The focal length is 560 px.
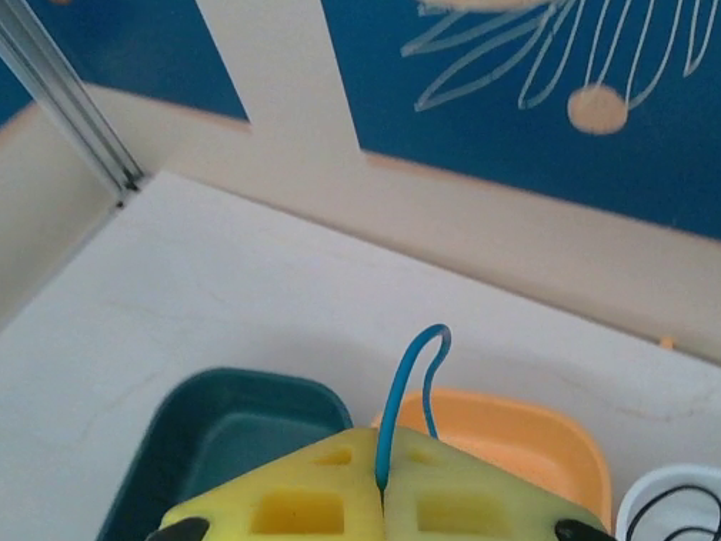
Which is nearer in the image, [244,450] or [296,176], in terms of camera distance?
[244,450]

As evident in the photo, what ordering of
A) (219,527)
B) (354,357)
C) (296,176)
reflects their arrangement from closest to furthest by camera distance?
1. (219,527)
2. (354,357)
3. (296,176)

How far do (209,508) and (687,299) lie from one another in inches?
17.52

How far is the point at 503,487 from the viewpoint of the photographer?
71mm

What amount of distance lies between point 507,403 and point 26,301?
598 millimetres

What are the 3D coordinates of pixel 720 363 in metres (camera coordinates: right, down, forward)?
(0.302, 0.078, 0.461)

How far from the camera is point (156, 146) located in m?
0.677

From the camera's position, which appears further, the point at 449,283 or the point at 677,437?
the point at 449,283

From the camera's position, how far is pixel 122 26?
515mm

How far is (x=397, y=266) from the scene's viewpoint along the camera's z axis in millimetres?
564

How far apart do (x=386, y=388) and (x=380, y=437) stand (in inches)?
16.36

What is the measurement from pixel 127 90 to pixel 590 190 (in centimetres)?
48.6

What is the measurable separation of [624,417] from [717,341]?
99 millimetres

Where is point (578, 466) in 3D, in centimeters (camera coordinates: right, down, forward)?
(15.3, 13.7, 39.0)

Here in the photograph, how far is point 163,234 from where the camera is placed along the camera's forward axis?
656 millimetres

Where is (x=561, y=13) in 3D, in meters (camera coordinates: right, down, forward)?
(0.109, -0.140, 0.297)

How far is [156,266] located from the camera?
0.629 metres

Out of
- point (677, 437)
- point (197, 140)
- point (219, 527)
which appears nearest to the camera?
point (219, 527)

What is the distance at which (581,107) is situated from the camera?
337 mm

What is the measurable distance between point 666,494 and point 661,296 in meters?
0.153

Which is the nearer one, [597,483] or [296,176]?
[597,483]

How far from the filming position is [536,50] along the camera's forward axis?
0.322 metres

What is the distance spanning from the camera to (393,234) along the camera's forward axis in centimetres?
56.6
